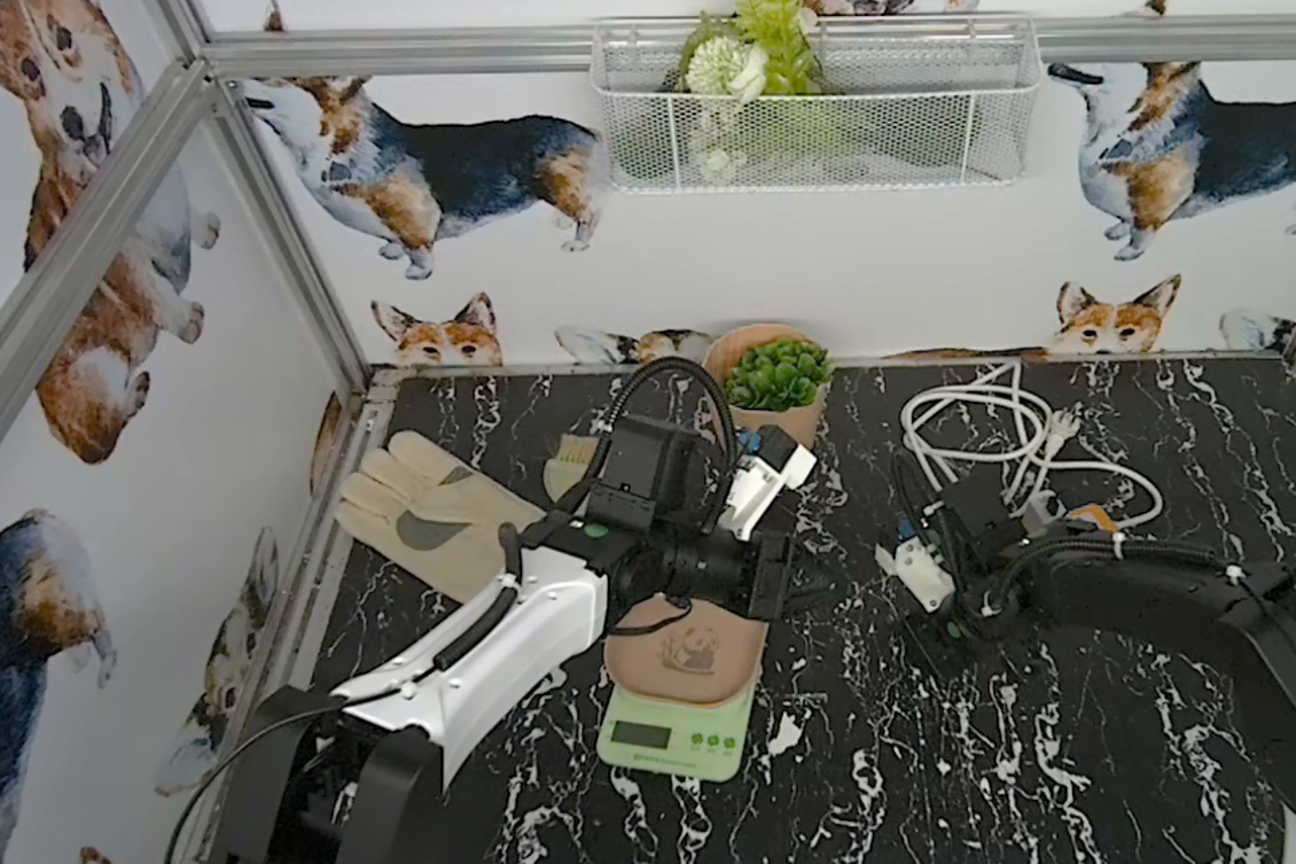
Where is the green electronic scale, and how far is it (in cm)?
(637, 733), 92.0 cm
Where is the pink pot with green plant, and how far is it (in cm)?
(769, 374), 104.4 cm
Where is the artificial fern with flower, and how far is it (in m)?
(762, 48), 0.834 m
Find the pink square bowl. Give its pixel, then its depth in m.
(674, 649), 0.952 m
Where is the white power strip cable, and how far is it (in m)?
(991, 438), 1.173 m
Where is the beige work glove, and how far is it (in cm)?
(419, 507), 109.0 cm
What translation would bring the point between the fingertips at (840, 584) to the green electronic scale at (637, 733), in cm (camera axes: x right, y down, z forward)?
-18.1, 15.0, 9.9
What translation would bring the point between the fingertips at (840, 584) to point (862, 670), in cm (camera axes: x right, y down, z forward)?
2.9, 10.4, 15.3
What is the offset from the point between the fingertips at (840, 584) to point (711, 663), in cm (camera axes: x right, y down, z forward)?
-11.5, 9.1, 12.4
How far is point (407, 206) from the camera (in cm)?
109.6
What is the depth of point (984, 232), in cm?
114.1
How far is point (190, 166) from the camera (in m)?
0.918
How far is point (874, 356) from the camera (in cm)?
127.7
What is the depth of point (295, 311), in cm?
115.0
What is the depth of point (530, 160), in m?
1.060
